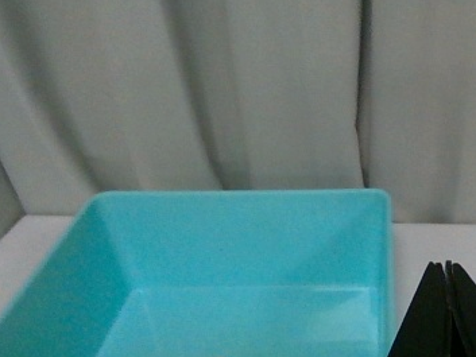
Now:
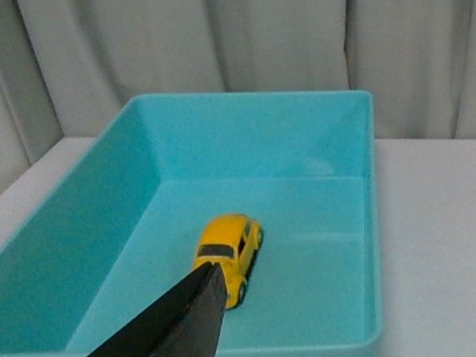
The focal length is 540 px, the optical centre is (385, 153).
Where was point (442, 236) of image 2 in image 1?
hidden
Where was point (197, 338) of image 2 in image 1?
on the gripper
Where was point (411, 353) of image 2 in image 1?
out of view
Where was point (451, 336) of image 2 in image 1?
out of view
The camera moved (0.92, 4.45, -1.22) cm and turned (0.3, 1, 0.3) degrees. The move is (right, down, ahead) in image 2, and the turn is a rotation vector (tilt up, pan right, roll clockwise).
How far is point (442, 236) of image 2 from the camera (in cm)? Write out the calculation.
Match in image 1: hidden, so can't triangulate
Estimated depth ~ 50.7 cm
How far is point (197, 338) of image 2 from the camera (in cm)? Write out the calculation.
Match in image 1: it moves with the camera, so can't triangulate
Estimated depth ~ 8.7 cm
